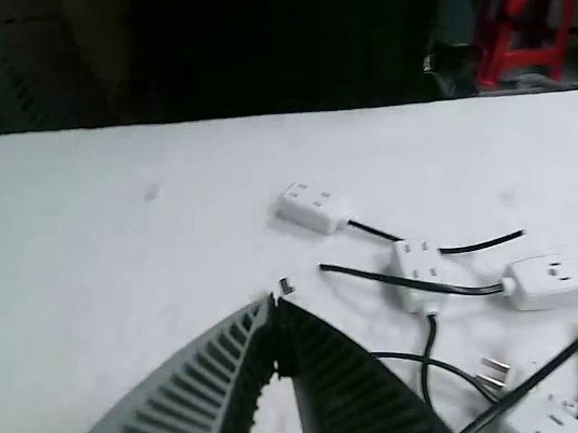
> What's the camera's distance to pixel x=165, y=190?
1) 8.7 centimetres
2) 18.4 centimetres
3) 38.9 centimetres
3
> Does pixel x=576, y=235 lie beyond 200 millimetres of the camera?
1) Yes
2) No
1
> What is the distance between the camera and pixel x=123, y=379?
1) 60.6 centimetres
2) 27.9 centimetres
2
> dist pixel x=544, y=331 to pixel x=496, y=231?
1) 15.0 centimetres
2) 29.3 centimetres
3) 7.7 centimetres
3
